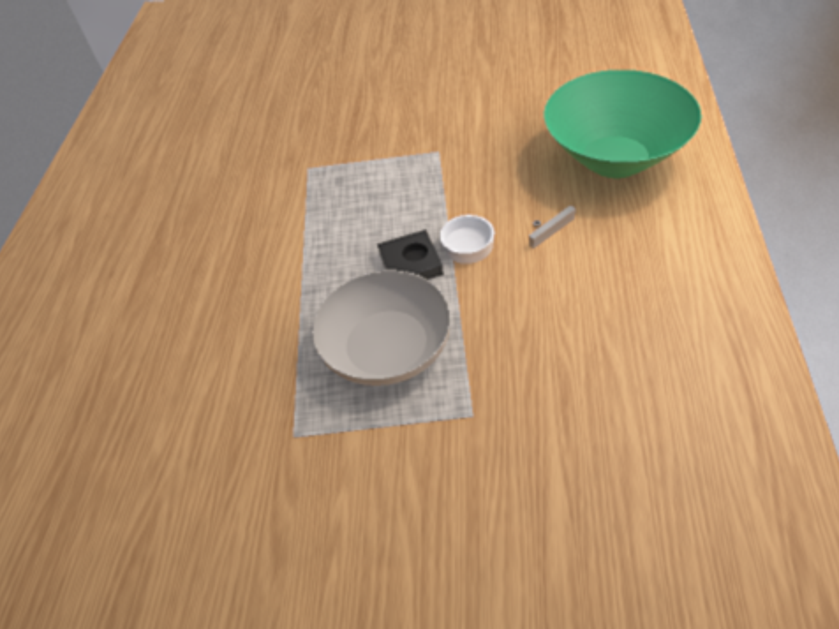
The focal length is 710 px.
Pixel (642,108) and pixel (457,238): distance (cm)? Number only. 34.7
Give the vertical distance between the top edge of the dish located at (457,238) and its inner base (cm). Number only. 1.8
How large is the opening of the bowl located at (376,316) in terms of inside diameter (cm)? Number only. 16.1
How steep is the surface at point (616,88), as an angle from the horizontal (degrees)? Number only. 54
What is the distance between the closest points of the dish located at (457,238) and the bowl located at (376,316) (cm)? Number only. 7.4
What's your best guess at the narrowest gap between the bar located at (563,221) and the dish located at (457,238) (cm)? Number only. 4.5
